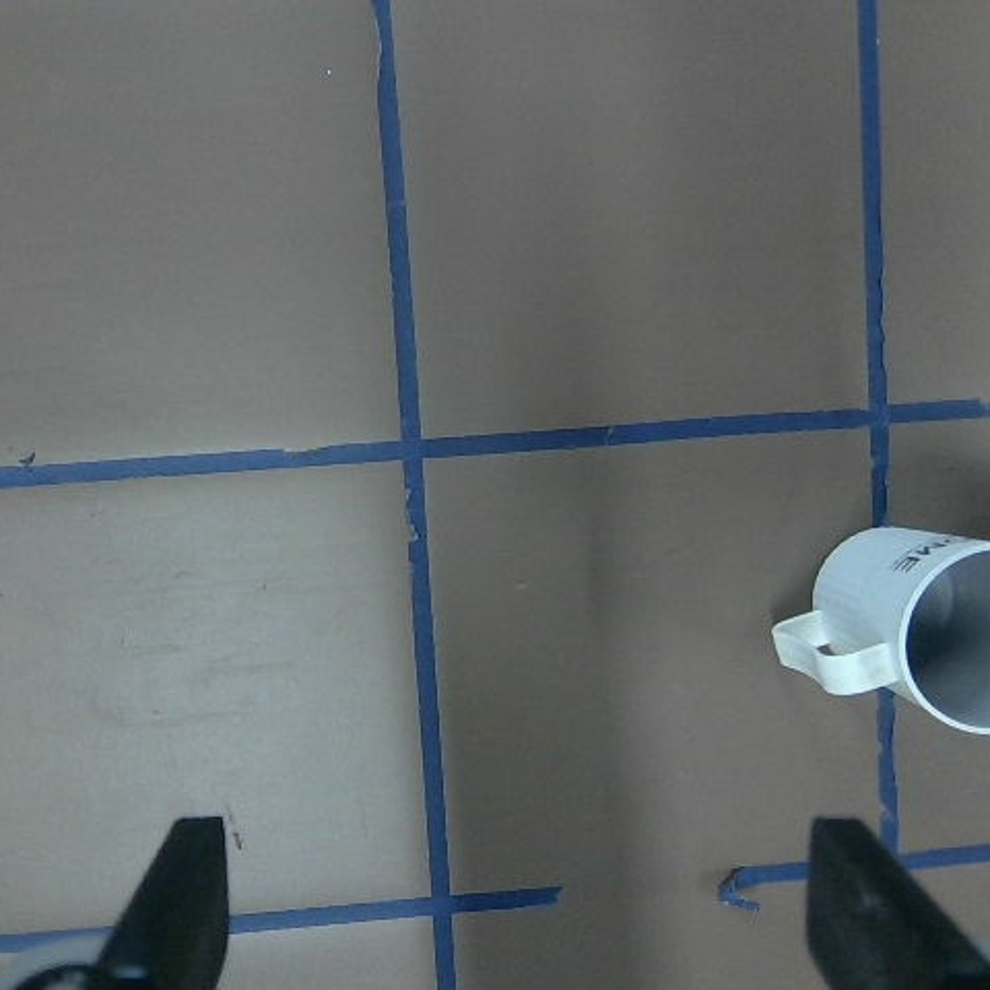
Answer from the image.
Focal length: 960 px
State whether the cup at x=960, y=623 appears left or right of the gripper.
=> right
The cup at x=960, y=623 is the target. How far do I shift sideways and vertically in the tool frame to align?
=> right by 246 mm, down by 40 mm
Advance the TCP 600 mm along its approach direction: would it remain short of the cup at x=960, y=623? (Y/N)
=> N
